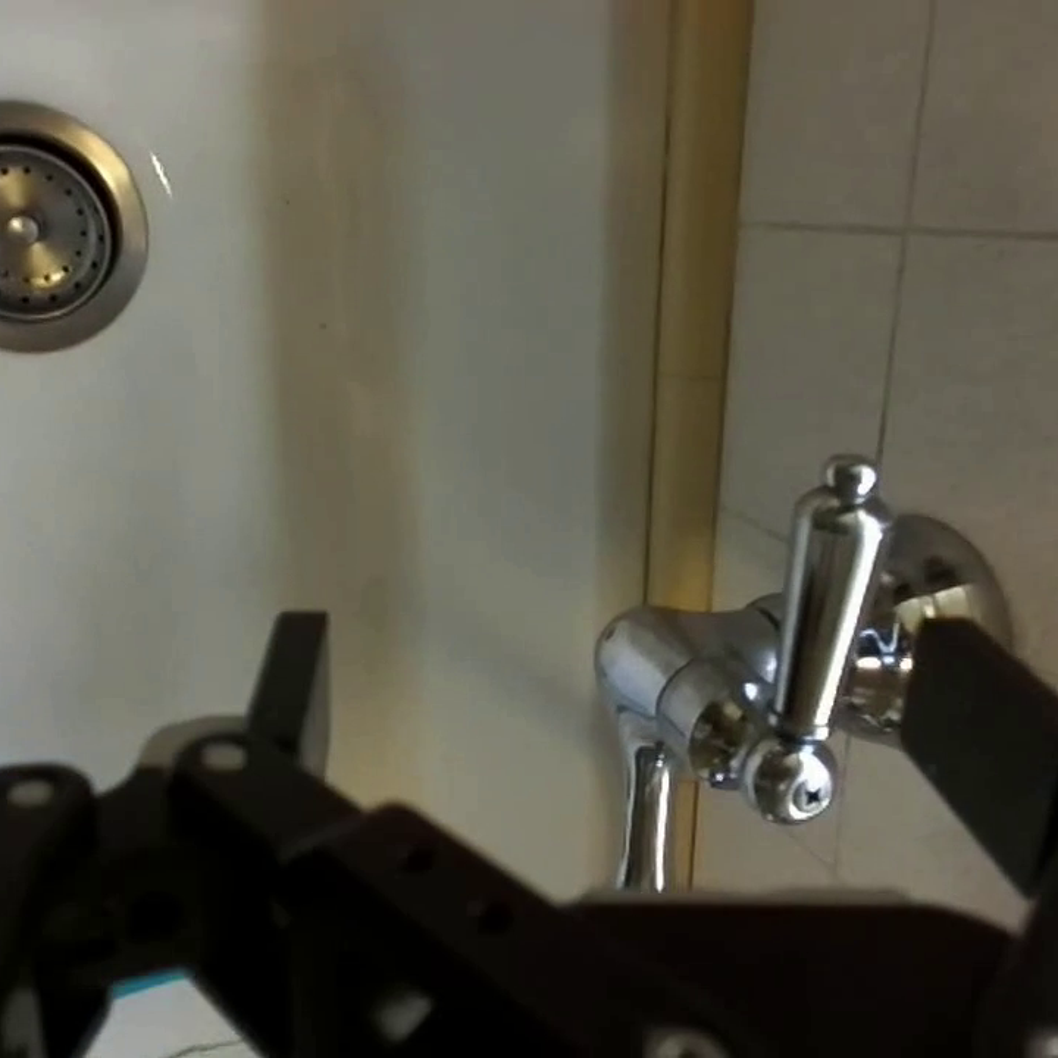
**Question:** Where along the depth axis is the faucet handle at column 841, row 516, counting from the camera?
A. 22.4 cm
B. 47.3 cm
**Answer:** A.

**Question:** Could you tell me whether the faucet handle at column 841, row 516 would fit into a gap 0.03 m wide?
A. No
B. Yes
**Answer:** B.

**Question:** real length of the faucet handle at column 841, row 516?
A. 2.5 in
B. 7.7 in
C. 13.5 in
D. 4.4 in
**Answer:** A.

